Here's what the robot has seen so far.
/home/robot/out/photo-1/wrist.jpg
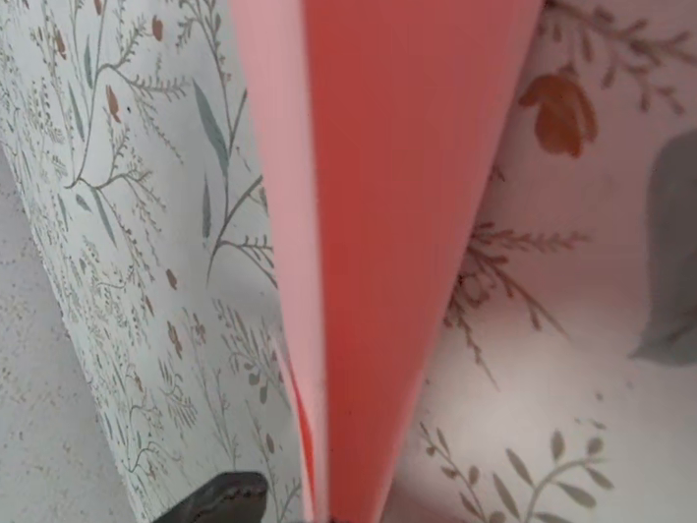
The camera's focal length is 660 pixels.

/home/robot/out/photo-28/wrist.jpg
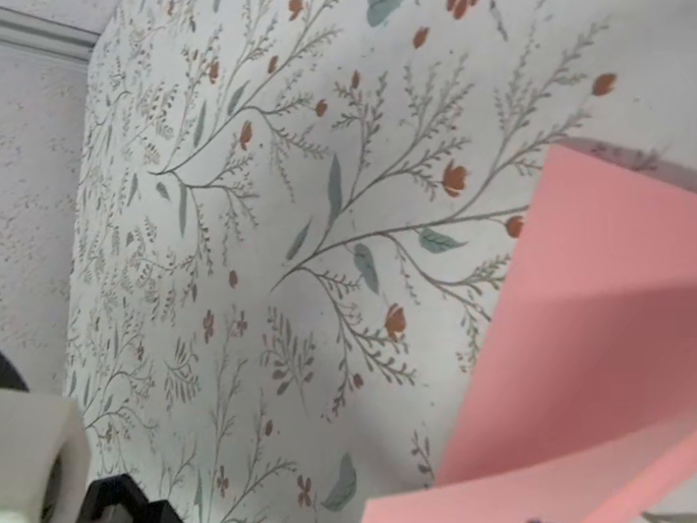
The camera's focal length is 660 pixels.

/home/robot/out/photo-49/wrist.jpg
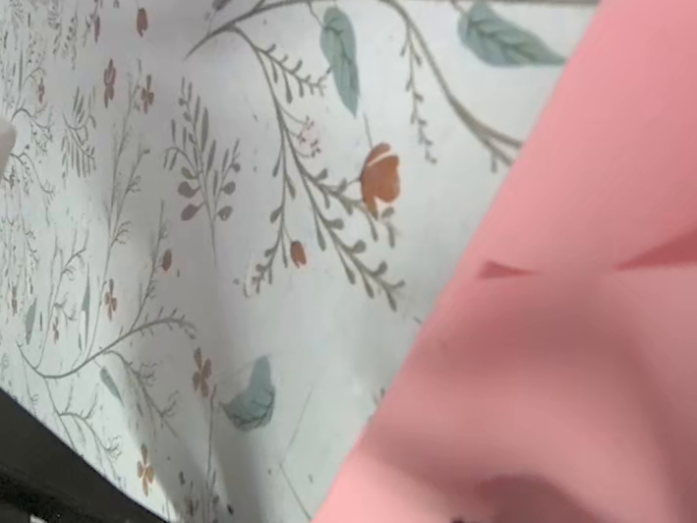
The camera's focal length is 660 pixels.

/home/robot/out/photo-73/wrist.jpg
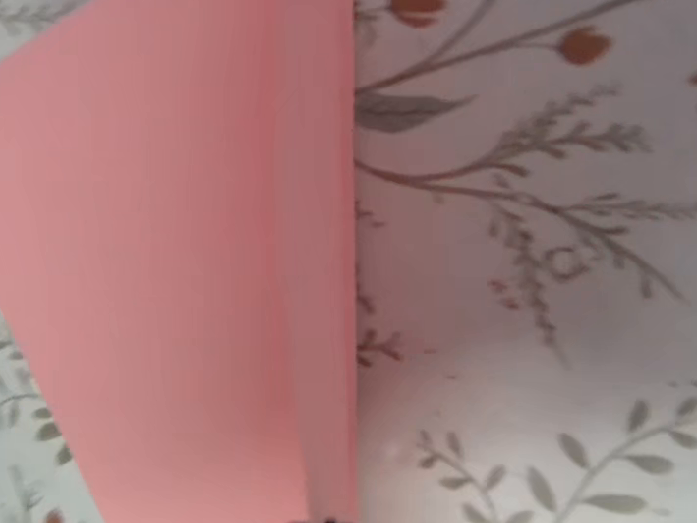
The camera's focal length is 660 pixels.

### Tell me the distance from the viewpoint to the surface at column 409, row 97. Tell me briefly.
Depth: 125 mm.

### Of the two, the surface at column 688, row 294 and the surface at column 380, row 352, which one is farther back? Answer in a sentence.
The surface at column 380, row 352 is further.

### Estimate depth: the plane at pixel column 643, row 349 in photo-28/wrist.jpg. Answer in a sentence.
It's about 160 mm away.

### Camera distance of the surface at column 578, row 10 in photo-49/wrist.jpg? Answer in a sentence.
That's 86 mm.

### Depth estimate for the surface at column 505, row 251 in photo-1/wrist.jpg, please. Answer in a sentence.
The depth is 109 mm.

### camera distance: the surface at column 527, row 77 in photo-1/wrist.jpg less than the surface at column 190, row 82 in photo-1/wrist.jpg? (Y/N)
Y

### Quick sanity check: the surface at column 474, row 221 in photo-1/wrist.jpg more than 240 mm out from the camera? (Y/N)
N

